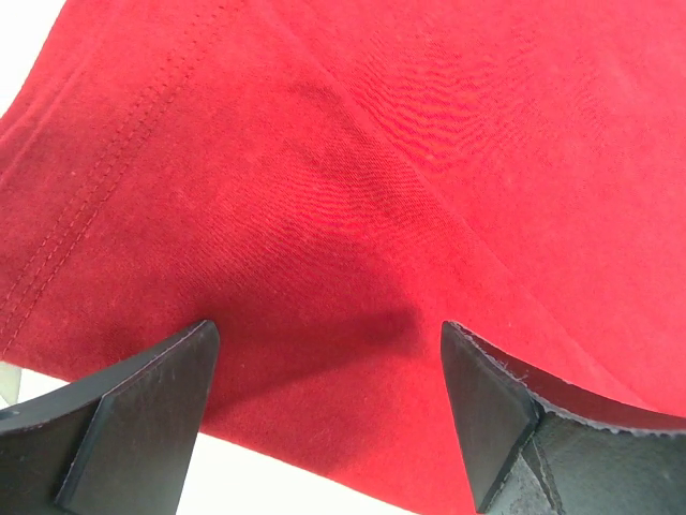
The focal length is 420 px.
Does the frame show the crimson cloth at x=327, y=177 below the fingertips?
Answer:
No.
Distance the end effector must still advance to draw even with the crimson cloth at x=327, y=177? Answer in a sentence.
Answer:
The approach-axis offset between the TCP and the crimson cloth is 4.6 centimetres.
